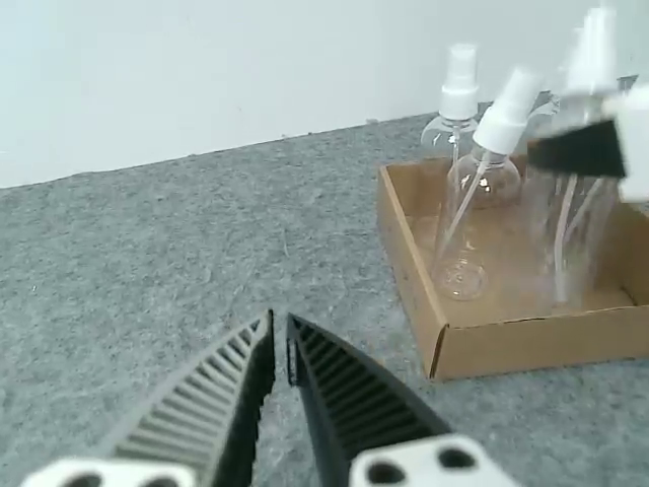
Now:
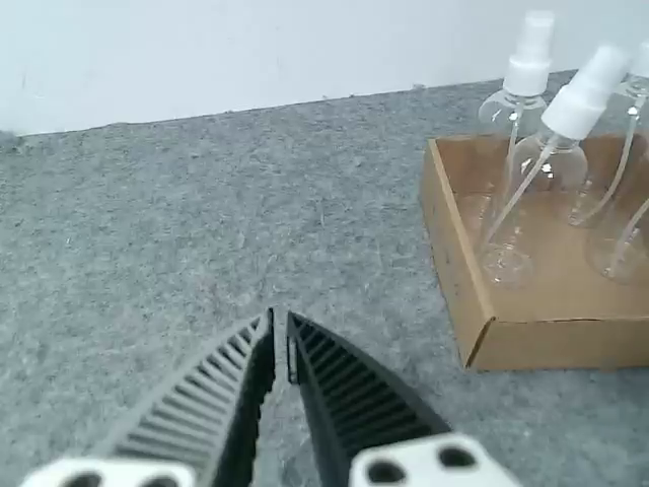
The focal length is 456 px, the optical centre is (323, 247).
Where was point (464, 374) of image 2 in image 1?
[430, 385]
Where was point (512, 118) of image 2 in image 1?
[451, 140]
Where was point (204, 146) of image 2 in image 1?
[169, 189]
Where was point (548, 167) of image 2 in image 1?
[484, 182]
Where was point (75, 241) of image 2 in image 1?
[41, 289]
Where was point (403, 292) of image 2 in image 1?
[367, 312]
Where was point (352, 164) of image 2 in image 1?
[312, 196]
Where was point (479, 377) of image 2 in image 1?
[443, 387]
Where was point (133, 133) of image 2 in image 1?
[98, 181]
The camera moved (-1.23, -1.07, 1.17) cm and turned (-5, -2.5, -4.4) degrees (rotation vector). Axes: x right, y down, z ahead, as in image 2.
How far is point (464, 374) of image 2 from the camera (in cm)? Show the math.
In image 1: (430, 385)
Lens distortion: small
With the camera's turn undone = (430, 385) rotated by (5, 2.5, 4.4) degrees = (439, 352)
Parallax in x = 439 - 464 = -25 px
Pixels from centre = 439 - 323 = 116 px
Depth = (focal length · move right - pixels from centre · move ahead) / parallax = (456 · (-1.23) - 116 · 1.17) / (-25) = (-560.88 - 135.72) / (-25) = -696.6 / (-25) = 27.9 cm
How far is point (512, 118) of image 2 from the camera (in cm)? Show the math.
In image 1: (451, 140)
Lens distortion: small
With the camera's turn undone = (451, 140) rotated by (5, 2.5, 4.4) degrees = (486, 107)
Parallax in x = 486 - 512 = -26 px
Pixels from centre = 486 - 323 = 163 px
Depth = (focal length · move right - pixels from centre · move ahead) / parallax = (456 · (-1.23) - 163 · 1.17) / (-26) = (-560.88 - 190.71) / (-26) = -751.59 / (-26) = 28.9 cm
